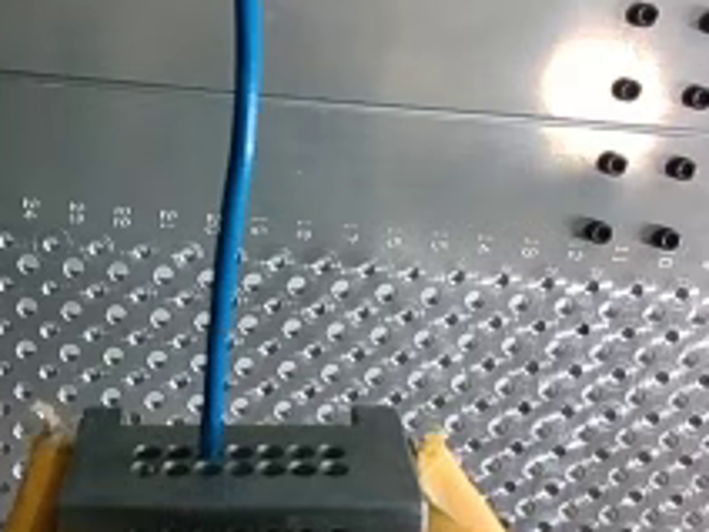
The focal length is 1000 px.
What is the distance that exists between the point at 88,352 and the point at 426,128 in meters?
0.178

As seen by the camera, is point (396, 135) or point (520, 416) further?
point (520, 416)

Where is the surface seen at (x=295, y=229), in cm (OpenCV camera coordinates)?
(-2.6, -1.6, 44.3)

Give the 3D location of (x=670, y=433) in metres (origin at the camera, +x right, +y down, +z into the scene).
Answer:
(0.146, 0.079, 0.490)

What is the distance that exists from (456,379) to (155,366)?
139 mm

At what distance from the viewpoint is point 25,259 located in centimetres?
43.1

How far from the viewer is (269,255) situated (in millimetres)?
444

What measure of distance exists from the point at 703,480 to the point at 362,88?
24.9 centimetres

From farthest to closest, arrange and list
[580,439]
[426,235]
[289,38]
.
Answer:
[580,439]
[426,235]
[289,38]

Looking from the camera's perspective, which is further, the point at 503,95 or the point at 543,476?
the point at 543,476

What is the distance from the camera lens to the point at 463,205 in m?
0.450

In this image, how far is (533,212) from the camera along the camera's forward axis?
0.455m

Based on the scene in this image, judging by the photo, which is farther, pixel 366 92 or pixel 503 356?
pixel 503 356

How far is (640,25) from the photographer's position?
0.436 metres

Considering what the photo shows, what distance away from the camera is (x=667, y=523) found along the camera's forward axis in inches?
19.77

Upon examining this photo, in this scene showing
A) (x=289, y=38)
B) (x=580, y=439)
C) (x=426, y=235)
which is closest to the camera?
(x=289, y=38)

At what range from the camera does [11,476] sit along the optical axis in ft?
1.487

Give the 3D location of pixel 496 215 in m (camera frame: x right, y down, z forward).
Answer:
(0.061, -0.021, 0.453)

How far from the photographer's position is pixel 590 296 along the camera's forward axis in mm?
468

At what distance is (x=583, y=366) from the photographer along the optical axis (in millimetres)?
476

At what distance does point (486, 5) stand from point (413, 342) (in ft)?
0.482

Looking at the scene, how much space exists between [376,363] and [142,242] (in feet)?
0.393

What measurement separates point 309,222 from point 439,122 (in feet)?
0.226
